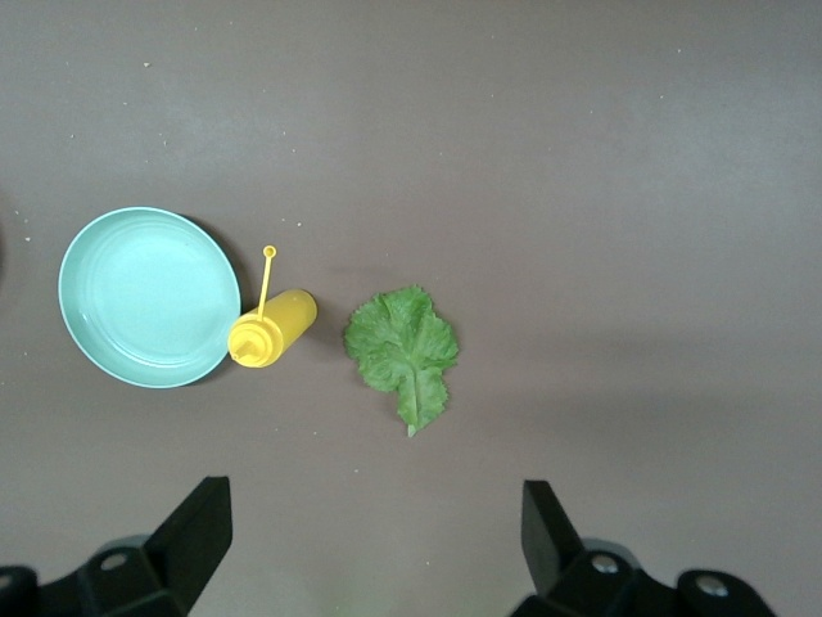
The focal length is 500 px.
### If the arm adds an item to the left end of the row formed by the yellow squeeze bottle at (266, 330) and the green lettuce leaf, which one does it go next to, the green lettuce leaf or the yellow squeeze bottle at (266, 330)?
the yellow squeeze bottle

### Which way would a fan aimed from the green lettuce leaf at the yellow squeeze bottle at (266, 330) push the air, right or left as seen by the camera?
left

